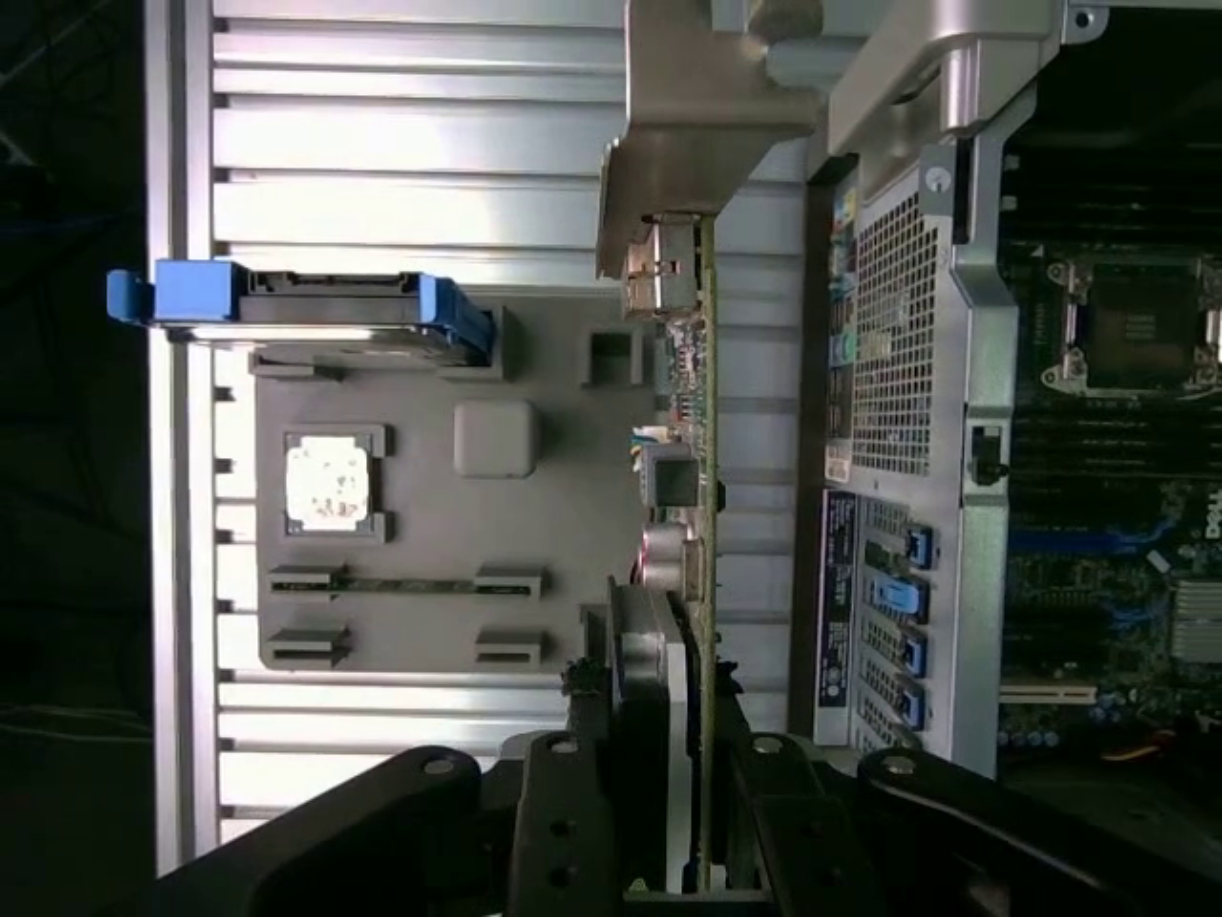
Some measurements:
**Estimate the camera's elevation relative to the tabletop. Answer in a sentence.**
The camera is 41.3 centimeters above the tabletop.

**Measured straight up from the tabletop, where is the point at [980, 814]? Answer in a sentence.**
Measured up from the tabletop, the point at [980, 814] is at 32.4 centimeters.

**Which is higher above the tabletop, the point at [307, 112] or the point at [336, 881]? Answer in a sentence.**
Of the point at [307, 112] and the point at [336, 881], the point at [336, 881] is higher.

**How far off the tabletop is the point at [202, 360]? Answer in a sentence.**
Relative to the tabletop, the height of the point at [202, 360] is 0.0 centimeters.

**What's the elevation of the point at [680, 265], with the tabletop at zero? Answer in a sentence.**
The point at [680, 265] is 29.1 centimeters above the tabletop.

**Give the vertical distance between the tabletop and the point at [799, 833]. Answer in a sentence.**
Relative to the tabletop, the height of the point at [799, 833] is 33.1 centimeters.

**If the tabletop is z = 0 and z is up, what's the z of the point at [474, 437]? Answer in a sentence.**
Measured up from the tabletop, the point at [474, 437] is at 14.1 centimeters.

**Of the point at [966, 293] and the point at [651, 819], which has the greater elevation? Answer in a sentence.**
Of the point at [966, 293] and the point at [651, 819], the point at [651, 819] is higher.

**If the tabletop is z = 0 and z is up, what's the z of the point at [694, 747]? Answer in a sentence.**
The point at [694, 747] is 29.6 centimeters above the tabletop.

